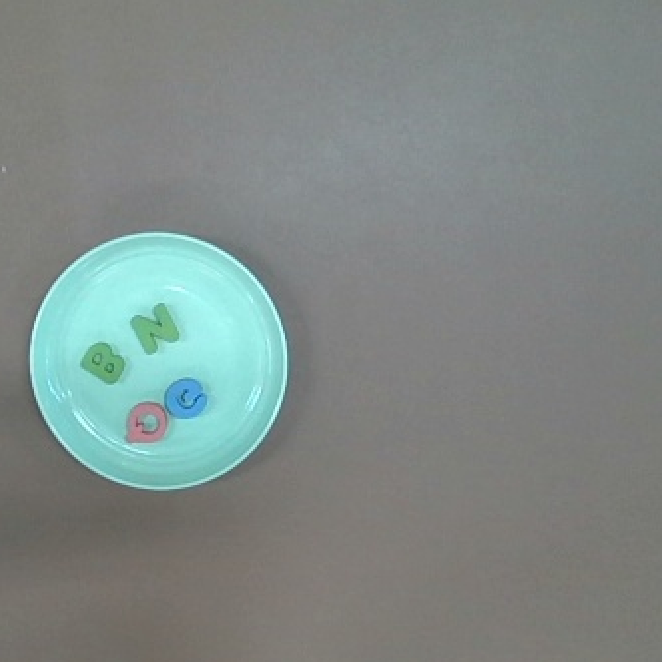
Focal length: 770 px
### Please tell me the depth of the mint green plate at pixel (70, 421) as seen from the camera. Report lengths in inches.
24.1 in

### Verify: width of the mint green plate at pixel (70, 421) > 10 in? Yes or no?
no

